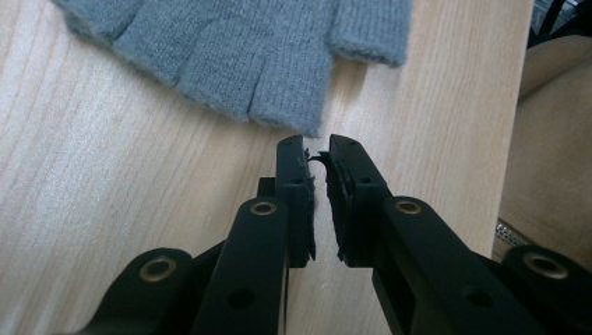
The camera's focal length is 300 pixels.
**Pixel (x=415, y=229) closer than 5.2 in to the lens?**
Yes.

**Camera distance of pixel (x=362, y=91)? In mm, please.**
~129 mm.

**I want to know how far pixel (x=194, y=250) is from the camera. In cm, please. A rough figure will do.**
~11 cm.

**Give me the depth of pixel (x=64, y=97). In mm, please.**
~104 mm.

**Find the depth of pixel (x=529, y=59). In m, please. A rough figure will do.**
~0.21 m.

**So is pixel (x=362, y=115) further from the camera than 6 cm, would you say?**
Yes.

